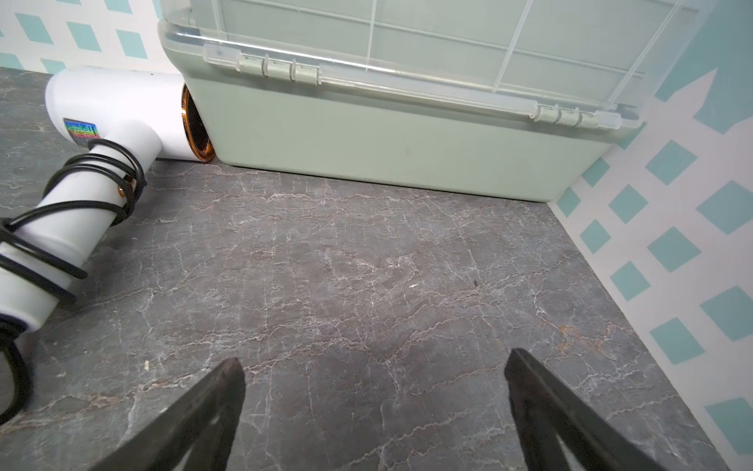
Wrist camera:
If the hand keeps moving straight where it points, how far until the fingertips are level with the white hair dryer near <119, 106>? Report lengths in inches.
About 7.1 inches.

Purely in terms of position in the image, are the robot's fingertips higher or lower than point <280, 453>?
Higher.

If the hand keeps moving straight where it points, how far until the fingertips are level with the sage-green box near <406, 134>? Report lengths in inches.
About 7.6 inches.

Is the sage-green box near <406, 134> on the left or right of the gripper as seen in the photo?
Right.

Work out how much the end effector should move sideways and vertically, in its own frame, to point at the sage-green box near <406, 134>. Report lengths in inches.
Right by 1.2 inches / up by 2.0 inches.

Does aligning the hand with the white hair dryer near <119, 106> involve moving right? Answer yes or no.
No.

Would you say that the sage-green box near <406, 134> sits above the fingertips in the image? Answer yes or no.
Yes.

